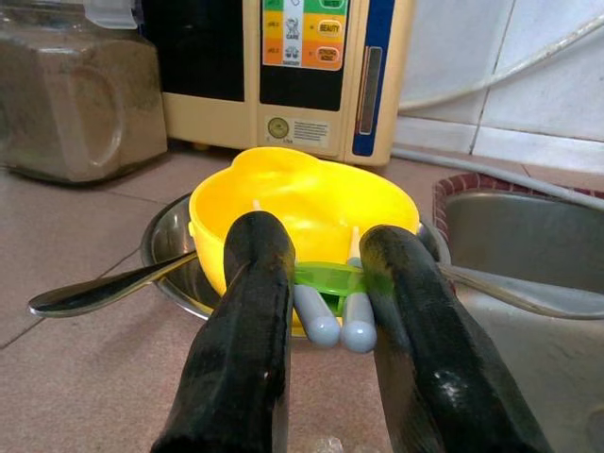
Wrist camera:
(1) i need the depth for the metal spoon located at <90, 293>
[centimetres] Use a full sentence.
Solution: Along the camera's viewing axis, the metal spoon located at <90, 293> is 14.8 centimetres out.
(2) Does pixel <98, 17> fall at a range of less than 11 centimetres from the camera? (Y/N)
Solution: N
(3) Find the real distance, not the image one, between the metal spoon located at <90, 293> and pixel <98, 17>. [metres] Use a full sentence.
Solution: From the metal spoon located at <90, 293> to pixel <98, 17> it is 0.218 metres.
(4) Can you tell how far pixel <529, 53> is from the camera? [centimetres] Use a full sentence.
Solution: Relative to the camera, pixel <529, 53> sits at a depth of 40.2 centimetres.
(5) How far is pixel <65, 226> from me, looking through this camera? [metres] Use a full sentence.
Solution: Relative to the camera, pixel <65, 226> sits at a depth of 0.257 metres.
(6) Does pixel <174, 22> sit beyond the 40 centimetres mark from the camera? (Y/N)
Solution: N
